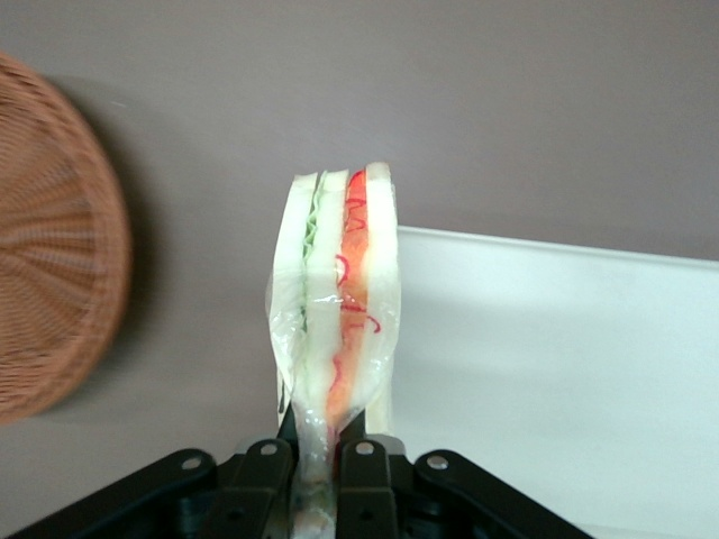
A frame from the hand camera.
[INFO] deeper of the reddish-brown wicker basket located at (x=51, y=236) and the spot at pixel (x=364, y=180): reddish-brown wicker basket located at (x=51, y=236)
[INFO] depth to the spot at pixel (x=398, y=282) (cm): 16.6
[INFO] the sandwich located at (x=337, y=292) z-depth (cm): 16.1
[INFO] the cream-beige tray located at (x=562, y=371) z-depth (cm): 36.8
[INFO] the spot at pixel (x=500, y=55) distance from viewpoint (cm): 34.0
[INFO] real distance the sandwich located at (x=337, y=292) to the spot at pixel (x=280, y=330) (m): 0.025
